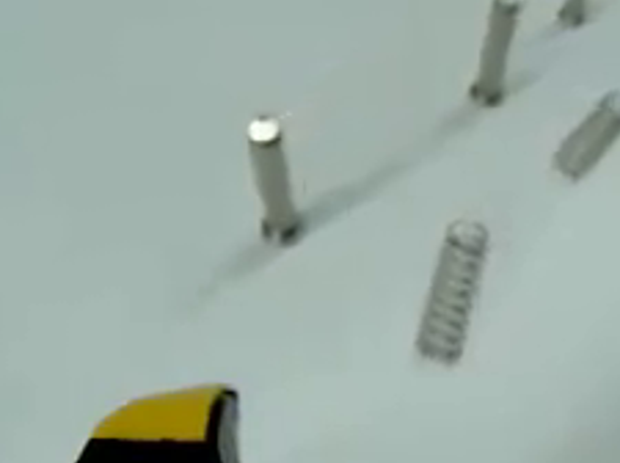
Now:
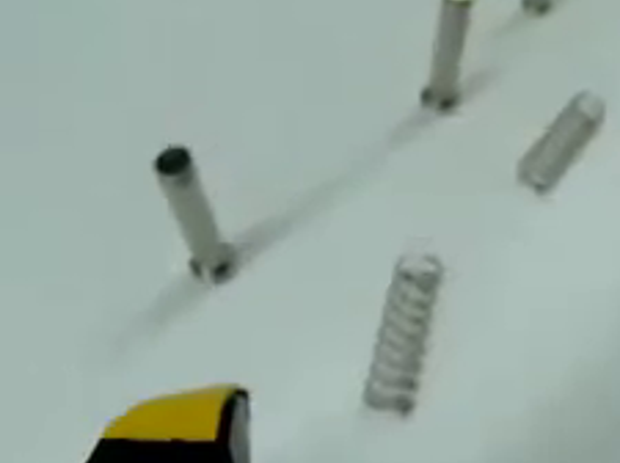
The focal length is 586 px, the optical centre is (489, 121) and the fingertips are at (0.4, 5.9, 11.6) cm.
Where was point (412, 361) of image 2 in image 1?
[460, 316]
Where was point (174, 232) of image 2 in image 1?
[253, 192]
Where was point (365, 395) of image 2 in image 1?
[417, 344]
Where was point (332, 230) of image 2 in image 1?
[389, 202]
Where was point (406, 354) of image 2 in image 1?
[455, 309]
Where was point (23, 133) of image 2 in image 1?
[97, 107]
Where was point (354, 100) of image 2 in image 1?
[404, 93]
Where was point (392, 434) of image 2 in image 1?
[440, 380]
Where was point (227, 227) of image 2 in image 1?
[299, 193]
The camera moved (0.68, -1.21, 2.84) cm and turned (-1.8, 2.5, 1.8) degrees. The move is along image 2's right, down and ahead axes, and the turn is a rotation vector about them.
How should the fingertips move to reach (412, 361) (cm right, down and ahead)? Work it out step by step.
Match in image 1: (460, 316)
Lens distortion: too large to triangulate
Estimated depth ≈ 17.3 cm
Right of the camera ≈ -2.4 cm
Down from the camera ≈ 7.6 cm
From the fingertips = (right, down, depth) − fingertips = (-2.4, 7.6, 17.3) − (0.4, 5.9, 11.6) = (-2.8, 1.7, 5.7) cm
If I closed now, would that point be between the fingertips? no
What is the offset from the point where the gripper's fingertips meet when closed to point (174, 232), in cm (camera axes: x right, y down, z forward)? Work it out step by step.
Match in image 1: (253, 192)
Lens distortion: too large to triangulate
Estimated depth ≈ 18.7 cm
Right of the camera ≈ -11.3 cm
Down from the camera ≈ 4.0 cm
From the fingertips = (right, down, depth) − fingertips = (-11.3, 4.0, 18.7) − (0.4, 5.9, 11.6) = (-11.7, -1.9, 7.1) cm
If I closed now, would that point be between the fingertips? no
